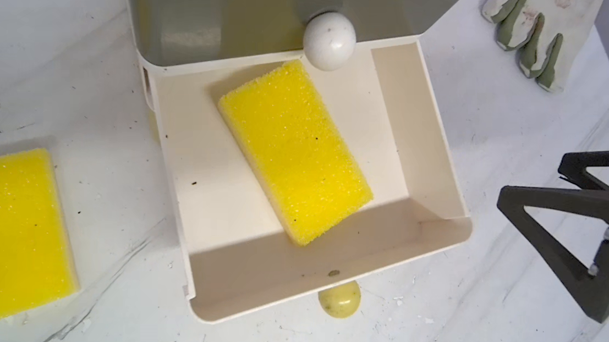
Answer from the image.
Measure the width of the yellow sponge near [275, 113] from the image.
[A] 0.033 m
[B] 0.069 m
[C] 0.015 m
[B] 0.069 m
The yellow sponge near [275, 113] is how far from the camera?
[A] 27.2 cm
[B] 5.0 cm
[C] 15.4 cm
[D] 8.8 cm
[A] 27.2 cm
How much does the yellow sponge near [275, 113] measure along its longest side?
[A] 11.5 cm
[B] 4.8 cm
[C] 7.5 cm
[A] 11.5 cm
